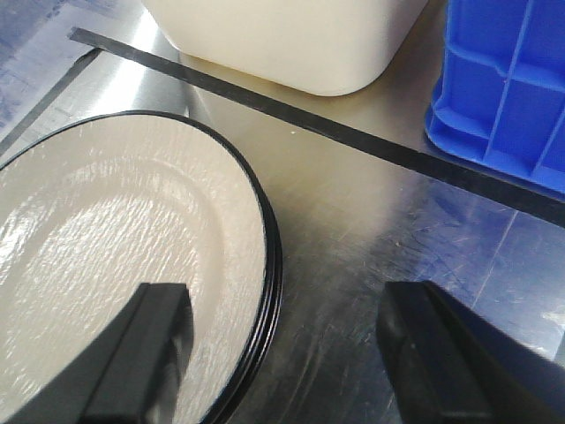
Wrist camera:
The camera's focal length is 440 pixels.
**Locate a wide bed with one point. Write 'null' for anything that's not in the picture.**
null

**In terms of depth, which comes first from the camera: the surface at (310, 18) or the surface at (500, 405)?**
the surface at (500, 405)

**How far does the camera sit from the tabletop located at (371, 220)? Write 'null' for anything that's not in the picture.**
28.2 centimetres

